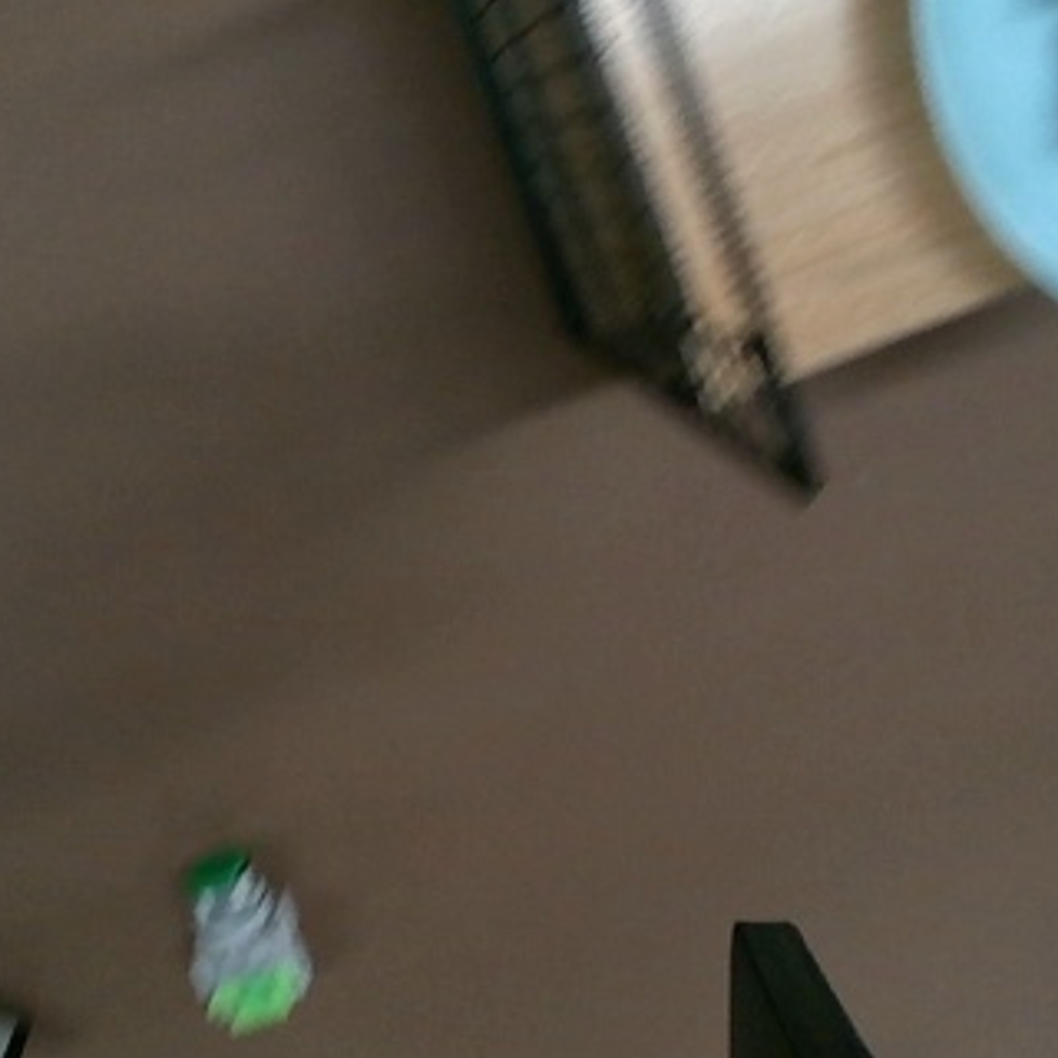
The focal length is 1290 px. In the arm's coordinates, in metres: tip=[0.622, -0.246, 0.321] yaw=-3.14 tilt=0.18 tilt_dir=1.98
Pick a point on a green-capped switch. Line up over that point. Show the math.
Green-capped switch: pixel (249, 943)
Where the gripper would land: (351, 425)
Offset right in the image ≈ -0.047 m
Offset up in the image ≈ -0.200 m
Image right, in the arm's axes = (cos(yaw), sin(yaw)) = (cos(-3.14), sin(-3.14)) = (-1.000, -0.002)
Image up, in the arm's axes = (-sin(yaw), cos(yaw)) = (0.002, -1.000)
Move = offset right × image right + offset up × image up = -0.047 × (-1.000, -0.002) + (-0.200) × (0.002, -1.000) = (0.047, 0.200) m
New position = tip + move = (0.622, -0.246) + (0.047, 0.200) = (0.669, -0.046) m
Distance to move = √(0.047² + 0.200²) = 0.205 m
Lined up before moving (within 0.02 m)? 0.205 ≥ 0.02, so no
